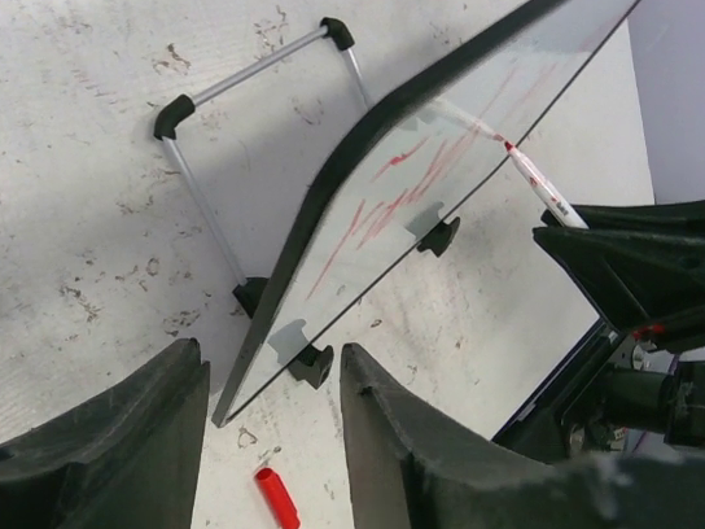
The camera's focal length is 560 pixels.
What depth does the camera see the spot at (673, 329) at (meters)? 0.344
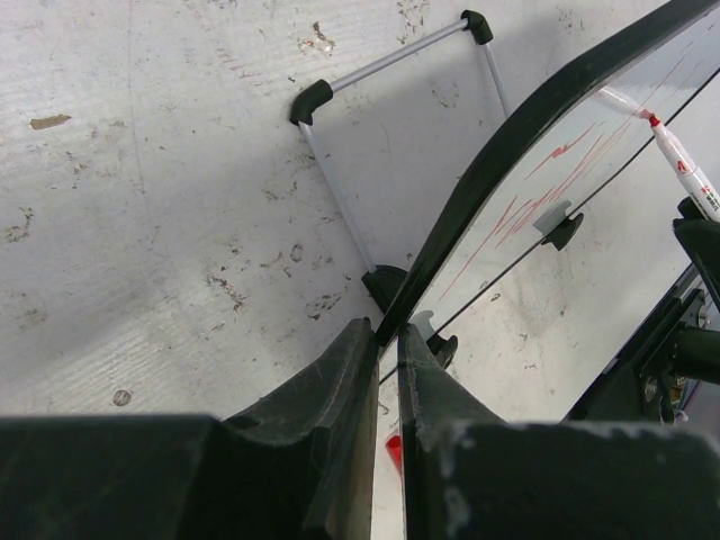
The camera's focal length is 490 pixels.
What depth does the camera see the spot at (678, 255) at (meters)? 0.553
